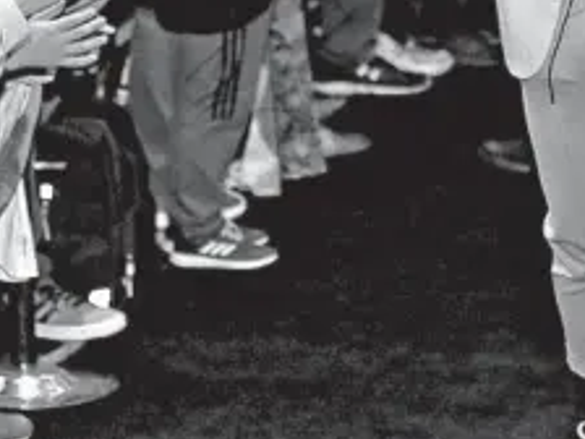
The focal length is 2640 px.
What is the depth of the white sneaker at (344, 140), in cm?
729.7
